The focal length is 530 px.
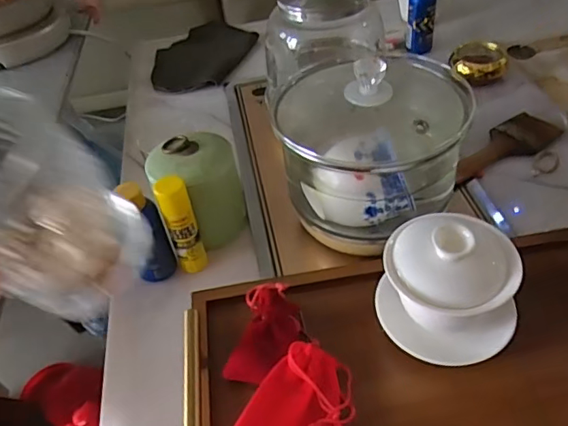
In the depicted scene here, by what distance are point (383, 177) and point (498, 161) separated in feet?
0.63

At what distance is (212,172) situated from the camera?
0.45 m

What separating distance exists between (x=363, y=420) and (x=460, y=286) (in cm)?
11.1

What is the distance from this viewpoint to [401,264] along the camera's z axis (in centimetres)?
36.1

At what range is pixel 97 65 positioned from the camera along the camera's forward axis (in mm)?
796

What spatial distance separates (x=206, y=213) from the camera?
464 mm

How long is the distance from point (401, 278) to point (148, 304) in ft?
0.73

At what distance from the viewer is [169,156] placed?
1.502 feet

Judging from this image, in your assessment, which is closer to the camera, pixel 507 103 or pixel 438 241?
pixel 438 241

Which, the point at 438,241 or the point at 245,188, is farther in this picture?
the point at 245,188

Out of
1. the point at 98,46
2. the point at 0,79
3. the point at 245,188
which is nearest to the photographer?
the point at 245,188

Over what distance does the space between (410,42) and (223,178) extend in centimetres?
38.7

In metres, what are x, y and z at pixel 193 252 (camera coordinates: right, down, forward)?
(-0.080, 0.035, 0.463)

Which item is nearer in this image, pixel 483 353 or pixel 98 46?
pixel 483 353

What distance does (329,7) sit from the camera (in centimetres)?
51.9

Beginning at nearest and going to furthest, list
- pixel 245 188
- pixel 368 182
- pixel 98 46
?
pixel 368 182 < pixel 245 188 < pixel 98 46

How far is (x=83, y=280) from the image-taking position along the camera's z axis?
257mm

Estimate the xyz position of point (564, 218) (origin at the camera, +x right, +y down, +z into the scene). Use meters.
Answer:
(0.253, 0.005, 0.474)

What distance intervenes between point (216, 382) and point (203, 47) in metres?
0.55

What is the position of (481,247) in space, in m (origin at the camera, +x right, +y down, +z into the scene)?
(0.138, 0.024, 0.367)

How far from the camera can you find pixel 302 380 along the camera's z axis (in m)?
0.36

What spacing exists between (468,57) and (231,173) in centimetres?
37.5

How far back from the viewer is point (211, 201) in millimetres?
460
